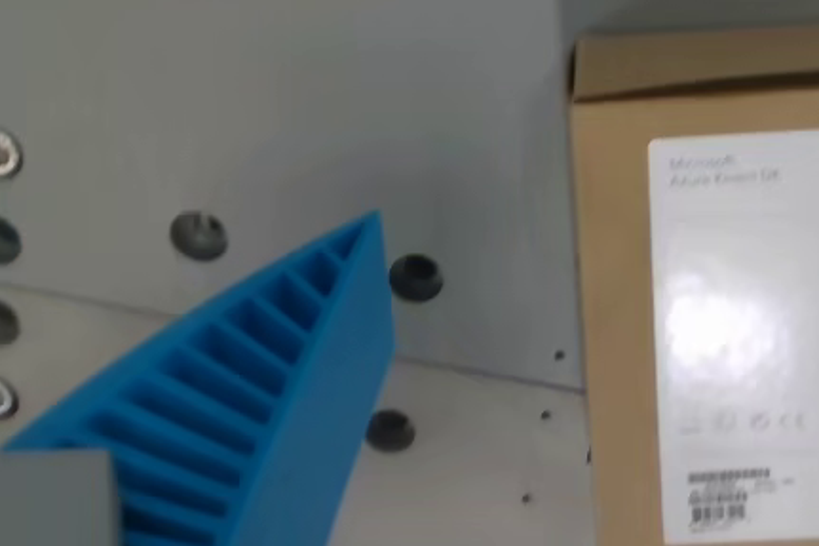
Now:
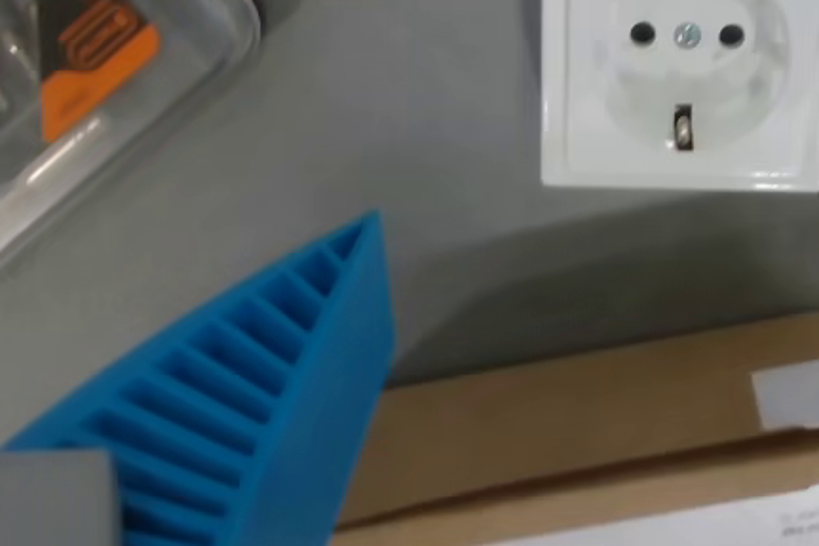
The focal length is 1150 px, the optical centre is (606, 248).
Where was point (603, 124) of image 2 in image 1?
out of view
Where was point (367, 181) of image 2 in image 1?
out of view
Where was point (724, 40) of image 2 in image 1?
out of view
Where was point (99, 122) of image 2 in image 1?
out of view
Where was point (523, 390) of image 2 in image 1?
[740, 40]
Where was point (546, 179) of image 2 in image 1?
out of view
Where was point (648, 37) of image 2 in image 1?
out of view
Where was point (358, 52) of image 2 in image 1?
out of view
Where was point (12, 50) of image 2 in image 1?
out of view
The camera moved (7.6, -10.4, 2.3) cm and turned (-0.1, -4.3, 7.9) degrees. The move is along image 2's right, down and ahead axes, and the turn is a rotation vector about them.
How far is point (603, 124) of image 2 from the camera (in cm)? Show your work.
Same point in image 1: out of view, so can't triangulate
Estimated depth ≈ 23.6 cm
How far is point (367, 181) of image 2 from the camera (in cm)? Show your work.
Same point in image 1: out of view, so can't triangulate
Estimated depth ≈ 29.6 cm
